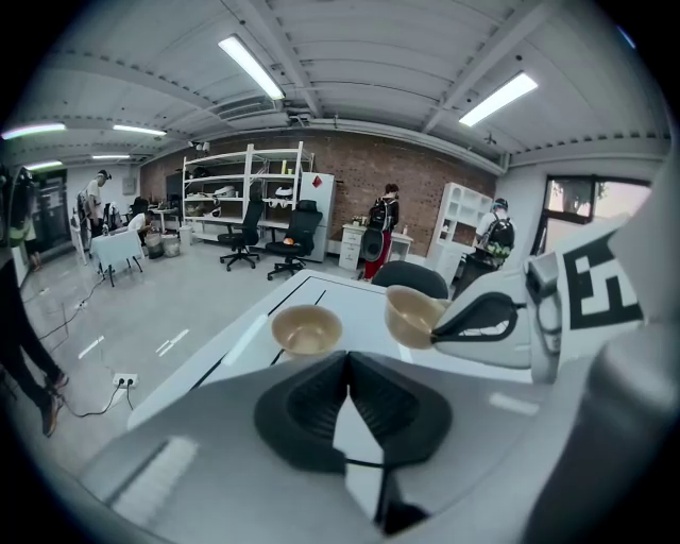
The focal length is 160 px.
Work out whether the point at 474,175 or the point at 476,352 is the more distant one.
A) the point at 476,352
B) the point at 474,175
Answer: B)
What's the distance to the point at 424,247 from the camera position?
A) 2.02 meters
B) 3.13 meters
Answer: B)
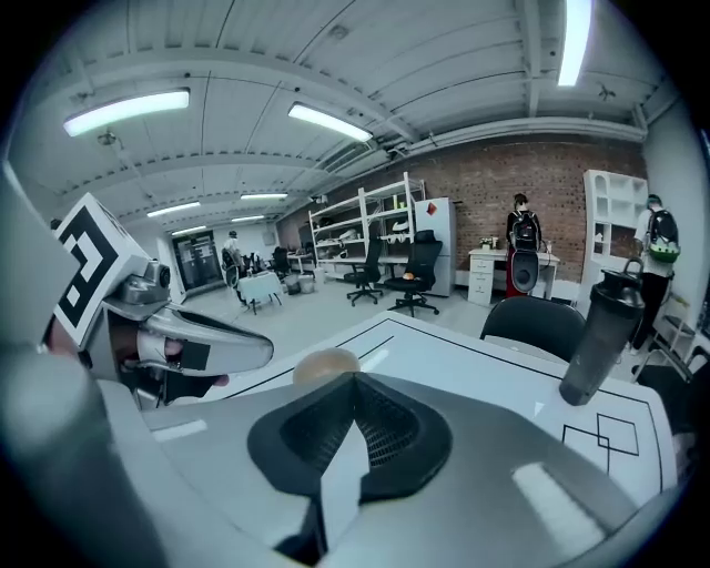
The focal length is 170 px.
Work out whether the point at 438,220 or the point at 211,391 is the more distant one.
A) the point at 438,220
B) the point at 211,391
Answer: A)
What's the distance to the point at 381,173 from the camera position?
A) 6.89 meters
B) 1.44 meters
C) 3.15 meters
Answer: C)
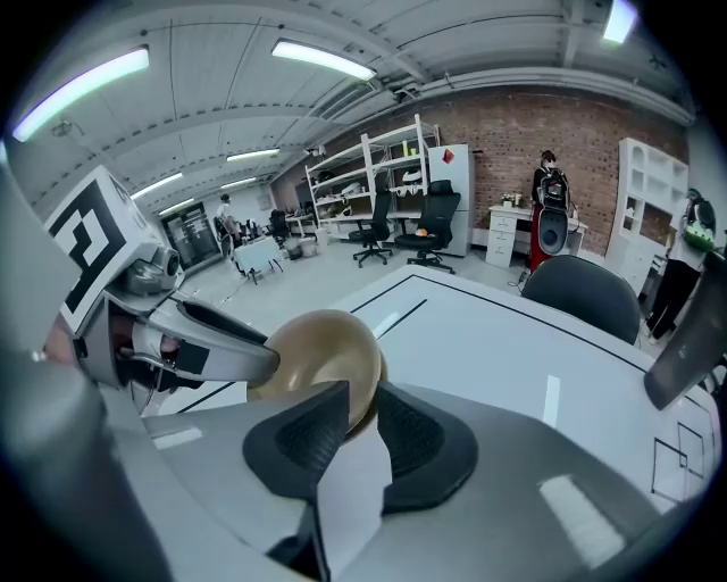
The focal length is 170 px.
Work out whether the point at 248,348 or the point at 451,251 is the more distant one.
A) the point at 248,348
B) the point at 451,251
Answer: B)
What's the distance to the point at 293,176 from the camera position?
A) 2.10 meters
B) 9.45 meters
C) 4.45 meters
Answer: C)
